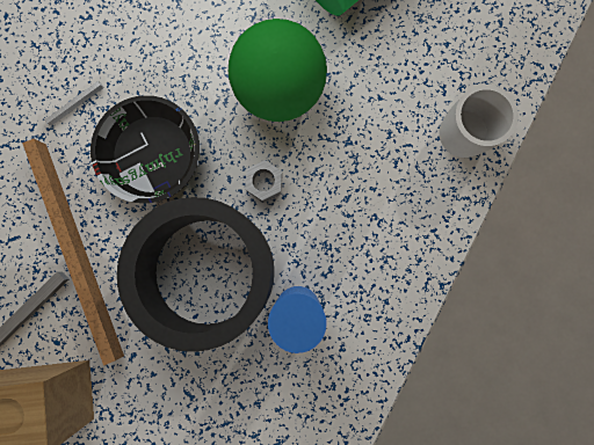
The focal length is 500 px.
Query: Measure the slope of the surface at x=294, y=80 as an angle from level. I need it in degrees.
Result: 37°
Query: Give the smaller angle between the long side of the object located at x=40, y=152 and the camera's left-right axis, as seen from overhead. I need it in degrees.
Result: 68°
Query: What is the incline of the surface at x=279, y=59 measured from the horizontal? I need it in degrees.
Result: 10°
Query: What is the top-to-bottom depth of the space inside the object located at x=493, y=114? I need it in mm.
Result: 43 millimetres
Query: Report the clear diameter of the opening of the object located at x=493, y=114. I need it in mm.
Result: 35 millimetres
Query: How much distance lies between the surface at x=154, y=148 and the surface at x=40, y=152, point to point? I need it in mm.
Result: 81 millimetres
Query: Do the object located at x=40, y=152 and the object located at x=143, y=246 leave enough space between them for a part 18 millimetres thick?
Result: Yes
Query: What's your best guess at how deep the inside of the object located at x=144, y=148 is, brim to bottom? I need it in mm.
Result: 18 millimetres
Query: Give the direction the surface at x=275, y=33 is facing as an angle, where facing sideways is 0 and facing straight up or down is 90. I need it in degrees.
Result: 67°
